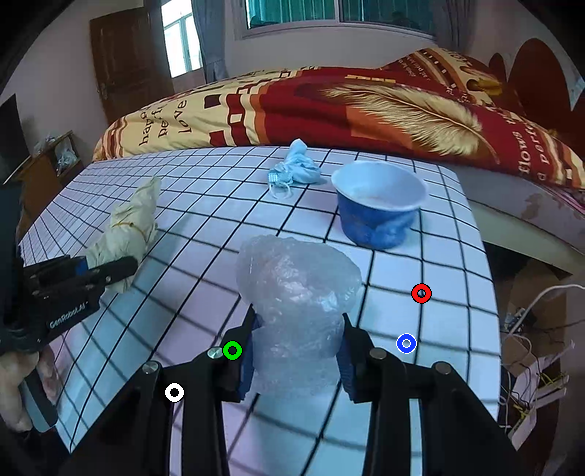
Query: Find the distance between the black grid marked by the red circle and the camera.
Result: 15.6 cm
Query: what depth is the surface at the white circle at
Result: 6.0 cm
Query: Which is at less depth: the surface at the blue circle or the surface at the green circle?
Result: The surface at the green circle
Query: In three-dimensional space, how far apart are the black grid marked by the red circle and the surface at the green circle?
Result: 14.6 cm
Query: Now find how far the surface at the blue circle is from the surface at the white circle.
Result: 14.0 cm
